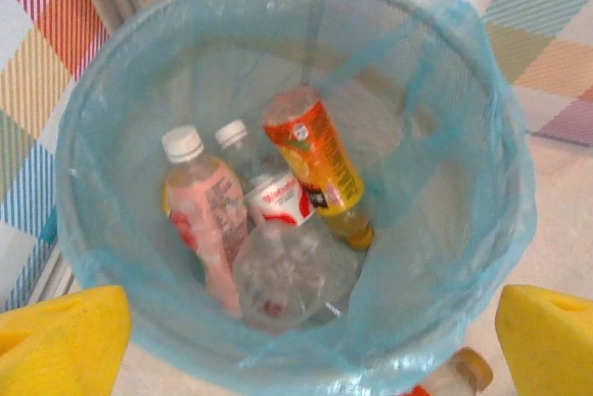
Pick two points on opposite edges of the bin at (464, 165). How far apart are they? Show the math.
Actual size ~ 26.0 cm
Edge pixels: (56, 181), (534, 181)
Apparent size = 534 - 56 = 478 px
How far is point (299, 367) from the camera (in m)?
0.17
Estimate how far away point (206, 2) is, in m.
0.28
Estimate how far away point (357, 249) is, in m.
0.48
